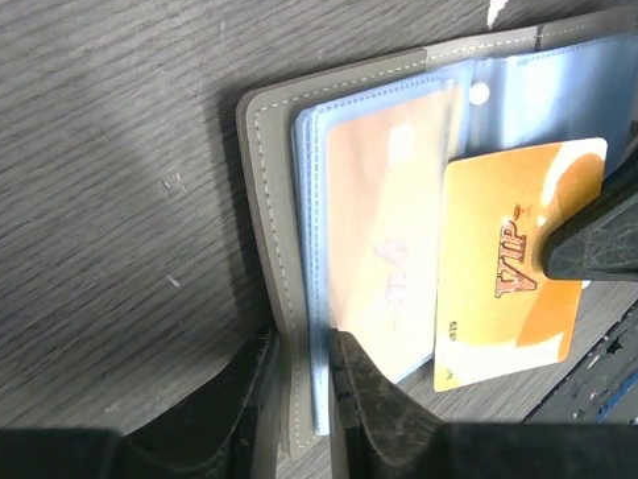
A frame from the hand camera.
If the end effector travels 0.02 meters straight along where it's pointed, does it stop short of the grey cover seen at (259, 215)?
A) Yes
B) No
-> B)
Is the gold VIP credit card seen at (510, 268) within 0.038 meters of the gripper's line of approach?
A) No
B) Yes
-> A)
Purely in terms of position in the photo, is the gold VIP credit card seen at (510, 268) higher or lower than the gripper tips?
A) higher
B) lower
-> A)
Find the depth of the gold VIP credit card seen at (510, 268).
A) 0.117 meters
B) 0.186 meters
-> B)
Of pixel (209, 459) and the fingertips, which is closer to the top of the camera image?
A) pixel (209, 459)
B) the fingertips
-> B)
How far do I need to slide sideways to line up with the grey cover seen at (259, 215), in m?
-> 0.009 meters left
